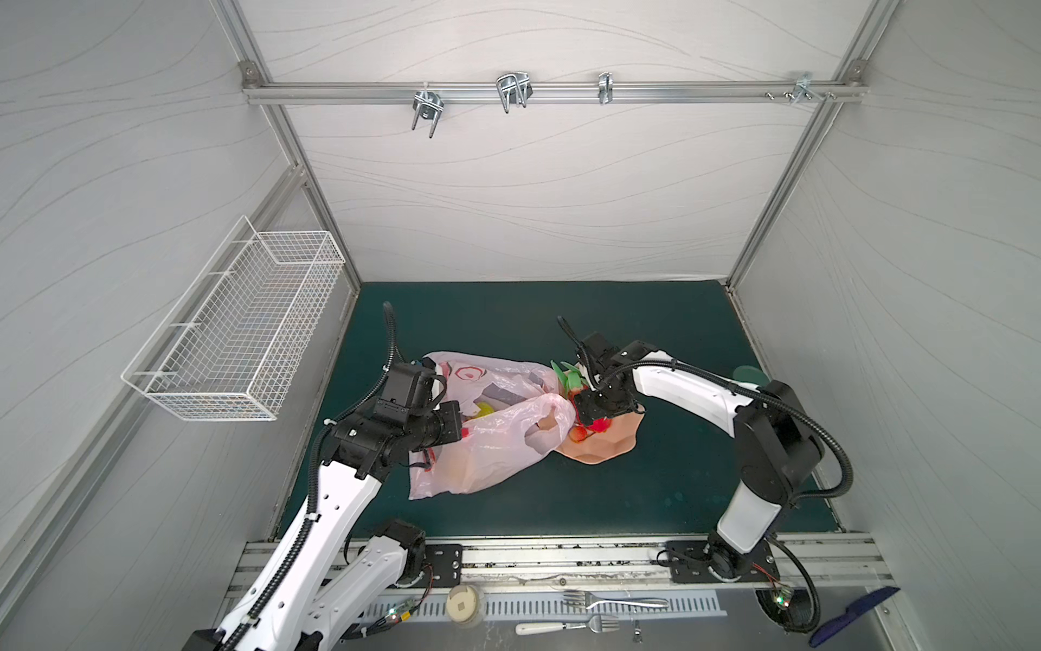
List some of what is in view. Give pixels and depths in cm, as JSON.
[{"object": "blue plastic tool", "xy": [815, 638], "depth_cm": 68.6}, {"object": "white wire basket", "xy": [258, 304], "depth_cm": 75.9}, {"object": "white handled fork", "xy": [599, 623], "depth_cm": 69.9}, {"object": "silver fork", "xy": [589, 600], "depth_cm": 69.9}]
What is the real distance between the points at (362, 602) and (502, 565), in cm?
28.8
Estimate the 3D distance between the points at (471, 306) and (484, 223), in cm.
25.9
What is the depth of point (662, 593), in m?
0.728
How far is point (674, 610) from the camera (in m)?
0.713
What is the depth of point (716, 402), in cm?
52.1
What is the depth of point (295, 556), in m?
0.409
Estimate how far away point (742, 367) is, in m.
0.916
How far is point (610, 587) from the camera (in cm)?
73.0
